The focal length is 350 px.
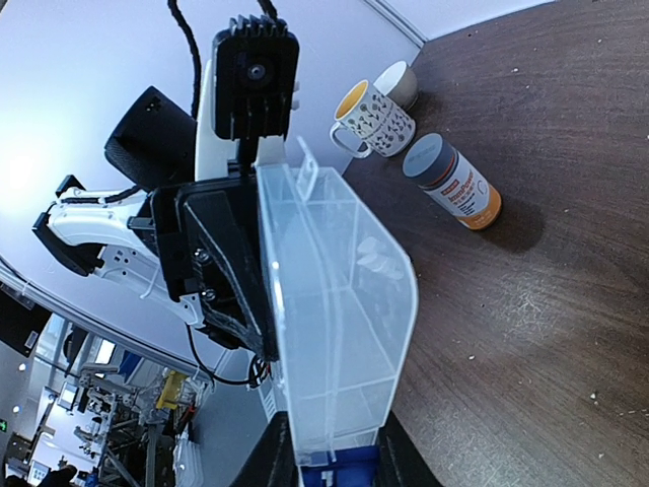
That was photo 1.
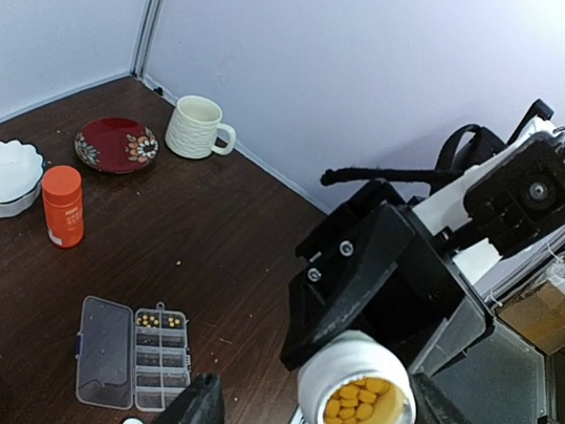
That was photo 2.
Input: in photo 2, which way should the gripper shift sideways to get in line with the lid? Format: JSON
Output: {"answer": "left"}
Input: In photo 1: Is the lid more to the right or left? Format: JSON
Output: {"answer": "right"}
